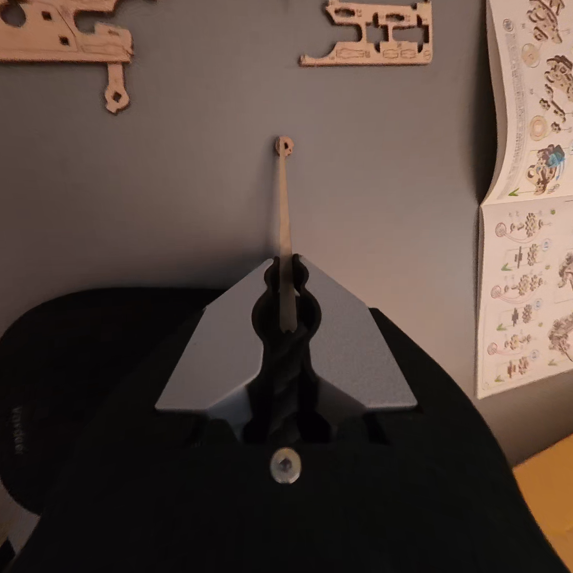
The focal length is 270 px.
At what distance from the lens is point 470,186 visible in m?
0.18

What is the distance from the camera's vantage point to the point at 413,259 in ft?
0.59

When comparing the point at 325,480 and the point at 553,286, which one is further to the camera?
the point at 553,286

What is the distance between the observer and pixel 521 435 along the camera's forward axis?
0.24m

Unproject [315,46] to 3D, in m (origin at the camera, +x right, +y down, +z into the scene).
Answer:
(0.016, -0.132, 0.142)

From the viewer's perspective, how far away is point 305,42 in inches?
5.52

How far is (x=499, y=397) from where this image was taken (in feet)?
0.73

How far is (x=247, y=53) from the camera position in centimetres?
13.5

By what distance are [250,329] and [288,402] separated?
0.09 m

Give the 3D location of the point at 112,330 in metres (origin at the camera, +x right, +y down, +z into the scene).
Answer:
(-0.083, 0.020, 0.128)

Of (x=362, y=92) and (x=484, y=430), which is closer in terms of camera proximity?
(x=484, y=430)

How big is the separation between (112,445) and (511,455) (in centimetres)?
32.4

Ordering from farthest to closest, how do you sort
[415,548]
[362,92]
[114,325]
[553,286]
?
1. [553,286]
2. [362,92]
3. [114,325]
4. [415,548]

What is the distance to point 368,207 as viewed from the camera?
0.547 ft

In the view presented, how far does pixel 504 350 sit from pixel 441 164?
0.16 metres

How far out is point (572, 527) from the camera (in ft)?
0.62

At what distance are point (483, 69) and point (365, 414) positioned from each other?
0.23 m

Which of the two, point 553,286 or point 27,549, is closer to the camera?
point 27,549

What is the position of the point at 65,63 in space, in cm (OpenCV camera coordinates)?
(-10.1, -10.2, 11.9)

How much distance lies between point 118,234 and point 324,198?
0.378ft

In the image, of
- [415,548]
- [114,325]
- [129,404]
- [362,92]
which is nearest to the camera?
[415,548]

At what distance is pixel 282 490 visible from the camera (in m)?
0.05

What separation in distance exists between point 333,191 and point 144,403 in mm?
143
